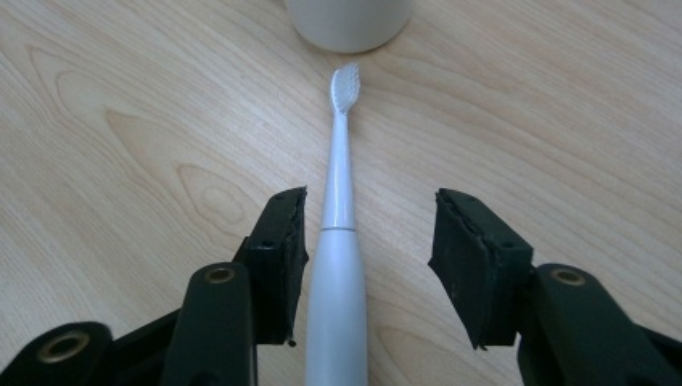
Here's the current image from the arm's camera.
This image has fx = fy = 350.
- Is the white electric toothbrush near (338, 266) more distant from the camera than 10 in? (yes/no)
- No.
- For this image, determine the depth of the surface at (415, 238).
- Approx. 6.4 in.
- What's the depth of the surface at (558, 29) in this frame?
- Approx. 7.4 in.
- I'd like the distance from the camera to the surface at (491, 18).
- Approx. 7.6 in.
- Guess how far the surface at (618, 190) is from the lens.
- Approx. 6.4 in.
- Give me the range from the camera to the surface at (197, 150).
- Approx. 7.2 in.
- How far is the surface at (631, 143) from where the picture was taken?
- Approx. 6.7 in.
